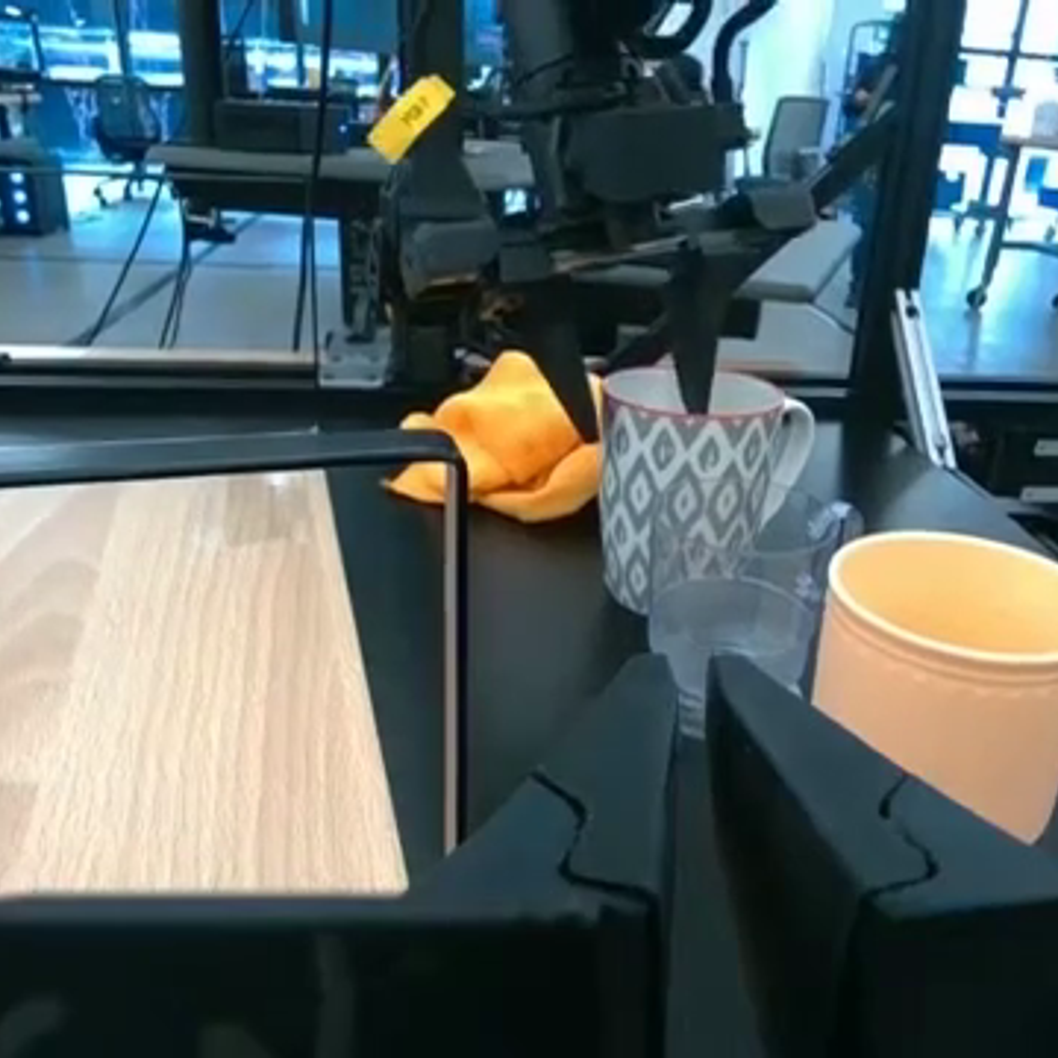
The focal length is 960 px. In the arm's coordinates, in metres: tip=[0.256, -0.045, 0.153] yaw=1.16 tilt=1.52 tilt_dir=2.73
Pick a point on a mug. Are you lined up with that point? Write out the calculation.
Mug: at (724, 454)
Where the gripper would land if lowered vertically: below the picture
Offset right in the picture ≈ 0.044 m
Offset up in the picture ≈ 0.296 m
Picture right, in the arm's axes = (cos(yaw), sin(yaw)) = (cos(1.16), sin(1.16)) = (0.399, 0.917)
Picture up, in the arm's axes = (-sin(yaw), cos(yaw)) = (-0.917, 0.399)
Move = offset right × picture right + offset up × picture up = 0.044 × (0.399, 0.917) + 0.296 × (-0.917, 0.399) = (-0.254, 0.158) m
Goal = tip + move = (0.256, -0.045) + (-0.254, 0.158) = (0.002, 0.113) m
Distance to move = √((-0.254)² + 0.158²) = 0.299 m
Lined up (within 0.02 m)? 0.299 ≥ 0.02, so no
